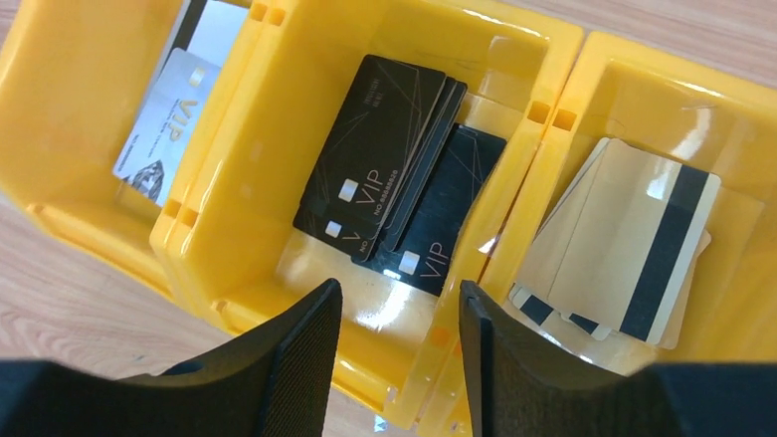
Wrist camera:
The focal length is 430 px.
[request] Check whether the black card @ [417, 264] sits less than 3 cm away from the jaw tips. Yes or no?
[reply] no
